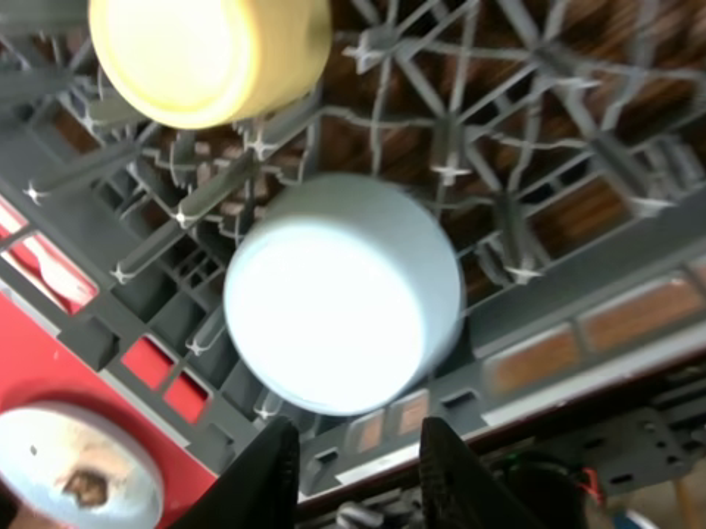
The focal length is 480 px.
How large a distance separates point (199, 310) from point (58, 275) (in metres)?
0.123

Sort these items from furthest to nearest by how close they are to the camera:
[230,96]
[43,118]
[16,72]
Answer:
[43,118] > [16,72] > [230,96]

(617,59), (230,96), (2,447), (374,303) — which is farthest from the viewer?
(2,447)

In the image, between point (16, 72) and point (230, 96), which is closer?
point (230, 96)

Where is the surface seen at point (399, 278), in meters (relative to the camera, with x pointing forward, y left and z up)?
(0.191, -0.019, -0.006)

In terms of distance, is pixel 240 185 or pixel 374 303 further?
pixel 240 185

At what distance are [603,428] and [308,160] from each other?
25.1 centimetres

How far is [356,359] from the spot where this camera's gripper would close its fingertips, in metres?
0.116

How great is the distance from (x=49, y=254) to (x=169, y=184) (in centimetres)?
12.7

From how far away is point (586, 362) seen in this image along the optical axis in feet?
0.668

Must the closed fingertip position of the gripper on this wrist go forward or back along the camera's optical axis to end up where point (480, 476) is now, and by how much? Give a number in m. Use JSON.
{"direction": "back", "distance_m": 0.028}

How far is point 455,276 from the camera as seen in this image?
21.2cm

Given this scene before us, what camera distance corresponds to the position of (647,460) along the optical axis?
30.8cm

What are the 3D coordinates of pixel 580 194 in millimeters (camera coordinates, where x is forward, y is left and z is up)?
(256, -123, 38)

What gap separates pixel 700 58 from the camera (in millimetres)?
217

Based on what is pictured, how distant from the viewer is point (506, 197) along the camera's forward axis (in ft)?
0.840

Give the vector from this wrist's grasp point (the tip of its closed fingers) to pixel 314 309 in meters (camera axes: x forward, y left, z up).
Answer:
(0.112, 0.017, 0.015)

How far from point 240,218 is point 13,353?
0.285 meters

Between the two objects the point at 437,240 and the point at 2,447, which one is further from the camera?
the point at 2,447

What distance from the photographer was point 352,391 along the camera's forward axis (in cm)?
21.8

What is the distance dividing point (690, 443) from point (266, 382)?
0.280 m

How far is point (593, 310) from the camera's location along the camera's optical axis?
222 mm

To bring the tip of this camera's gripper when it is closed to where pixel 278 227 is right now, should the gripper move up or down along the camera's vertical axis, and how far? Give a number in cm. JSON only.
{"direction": "up", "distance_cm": 5.0}

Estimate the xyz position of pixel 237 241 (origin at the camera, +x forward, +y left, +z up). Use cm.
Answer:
(30.9, 7.4, 1.5)

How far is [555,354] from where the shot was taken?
0.718 feet

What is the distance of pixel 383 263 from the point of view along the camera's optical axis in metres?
0.191

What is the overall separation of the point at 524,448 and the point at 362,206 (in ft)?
0.754
